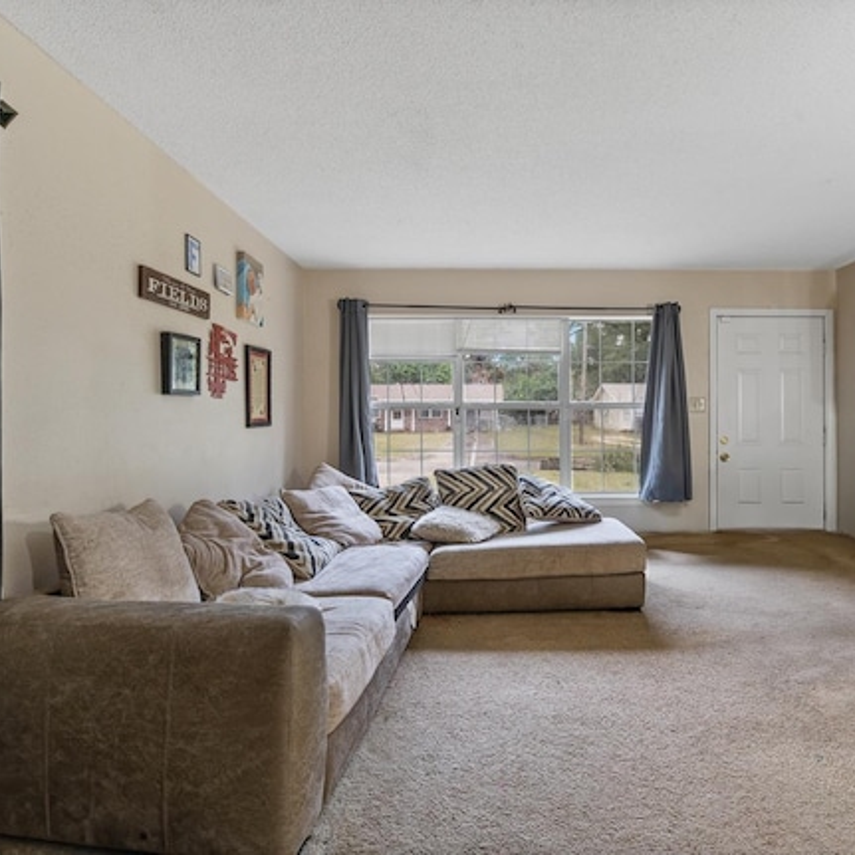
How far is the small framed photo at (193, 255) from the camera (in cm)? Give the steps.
Edges: (193, 235), (193, 275)
Physical span ≈ 19.8 cm
Span in pixels = 275 − 235 = 40 px
Focal length ≈ 570 px
Distance = focal length × physical span / span in pixels = 570 × 19.8 / 40 = 282.1 cm
